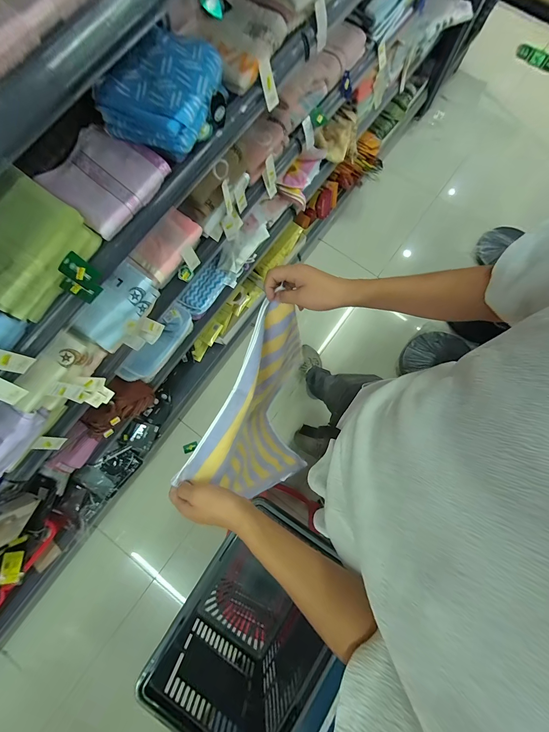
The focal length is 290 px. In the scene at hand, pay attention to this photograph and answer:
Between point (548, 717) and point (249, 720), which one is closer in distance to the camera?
point (548, 717)

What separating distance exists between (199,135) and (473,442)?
0.671m

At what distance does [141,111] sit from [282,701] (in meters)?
1.360

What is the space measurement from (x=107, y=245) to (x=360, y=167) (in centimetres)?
145.2

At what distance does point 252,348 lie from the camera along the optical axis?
47.2 centimetres

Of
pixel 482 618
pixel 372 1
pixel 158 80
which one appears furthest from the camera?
pixel 372 1

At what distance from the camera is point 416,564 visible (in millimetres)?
235

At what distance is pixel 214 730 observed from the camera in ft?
2.094

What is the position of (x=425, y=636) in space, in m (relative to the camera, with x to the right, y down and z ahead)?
(0.107, 0.191, 0.203)

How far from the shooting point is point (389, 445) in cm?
33.6

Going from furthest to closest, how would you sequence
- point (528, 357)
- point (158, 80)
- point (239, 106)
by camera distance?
1. point (239, 106)
2. point (158, 80)
3. point (528, 357)

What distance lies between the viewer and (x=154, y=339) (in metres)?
0.827

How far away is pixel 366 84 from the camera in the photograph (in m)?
1.215

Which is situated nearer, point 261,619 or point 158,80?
point 158,80

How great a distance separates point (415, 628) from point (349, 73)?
1.350 meters

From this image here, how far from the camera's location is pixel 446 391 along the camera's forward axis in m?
0.320

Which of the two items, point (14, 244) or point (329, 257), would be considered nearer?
point (14, 244)

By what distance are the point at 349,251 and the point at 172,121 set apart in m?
1.408

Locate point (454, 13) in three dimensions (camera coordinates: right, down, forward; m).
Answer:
(0.836, -1.641, 1.339)

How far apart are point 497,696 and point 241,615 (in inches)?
38.54

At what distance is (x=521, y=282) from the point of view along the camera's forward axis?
32.3cm

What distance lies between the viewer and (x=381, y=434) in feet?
1.188

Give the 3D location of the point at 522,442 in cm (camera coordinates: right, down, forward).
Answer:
(17.0, 5.3, 19.7)
